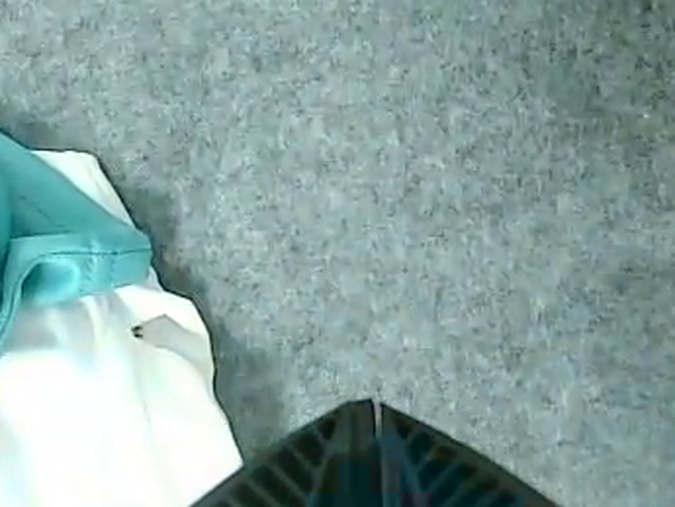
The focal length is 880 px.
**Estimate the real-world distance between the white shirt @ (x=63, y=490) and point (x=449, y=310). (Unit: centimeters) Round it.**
~11 centimeters

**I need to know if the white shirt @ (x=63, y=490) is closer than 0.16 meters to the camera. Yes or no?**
no

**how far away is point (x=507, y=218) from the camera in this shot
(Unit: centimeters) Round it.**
~24 centimeters

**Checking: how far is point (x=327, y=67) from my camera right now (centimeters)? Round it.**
~25 centimeters

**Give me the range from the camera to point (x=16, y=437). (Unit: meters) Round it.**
~0.23 meters

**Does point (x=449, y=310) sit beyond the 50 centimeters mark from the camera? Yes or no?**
no

